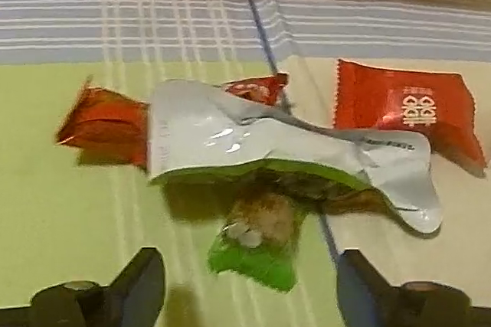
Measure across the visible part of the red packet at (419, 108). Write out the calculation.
Real span: about 6.2 cm
Endpoints: (337, 89), (473, 121)
Span in the image = sqrt((473 - 337)^2 + (121 - 89)^2) = 140 px
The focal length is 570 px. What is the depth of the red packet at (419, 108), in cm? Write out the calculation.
Depth = focal length * real span / span in the image = 570 * 6.2 / 140 = 25.2 cm
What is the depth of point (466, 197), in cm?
23.2
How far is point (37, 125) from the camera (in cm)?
21.7
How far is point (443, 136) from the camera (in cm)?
23.1
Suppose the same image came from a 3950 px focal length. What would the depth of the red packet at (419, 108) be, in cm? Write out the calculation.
Depth = focal length * real span / span in the image = 3950 * 6.2 / 140 = 174.9 cm
